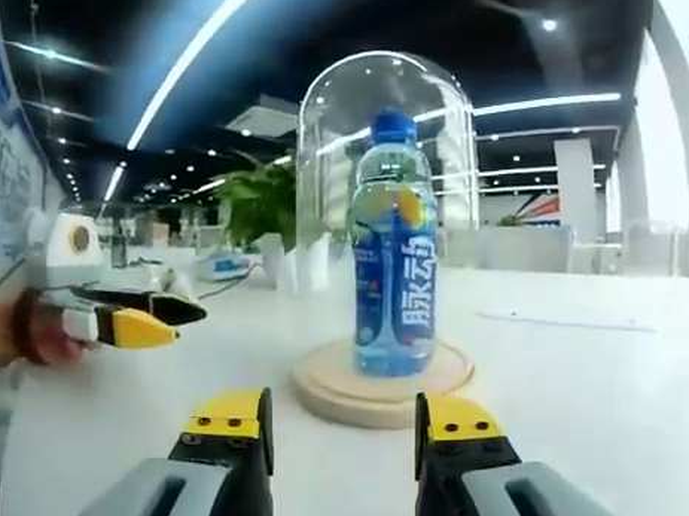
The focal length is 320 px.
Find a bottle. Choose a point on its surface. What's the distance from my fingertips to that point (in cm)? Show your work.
Where the fingertips would meet: at (370, 369), depth ~ 12.8 cm
Bottle: at (393, 201), depth ~ 22.4 cm
Ahead = object depth - fingertip depth = 22.4 - 12.8 = 9.6 cm
Right of the fingertips ~ 2.4 cm
Down from the fingertips ~ -8.4 cm
Straight-line distance = sqrt(ahead**2 + right**2 + down**2) = sqrt(9.6**2 + 2.4**2 + (-8.4)**2) = 13.0 cm
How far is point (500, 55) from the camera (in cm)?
262.6
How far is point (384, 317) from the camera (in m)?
0.23
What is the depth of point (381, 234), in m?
0.23
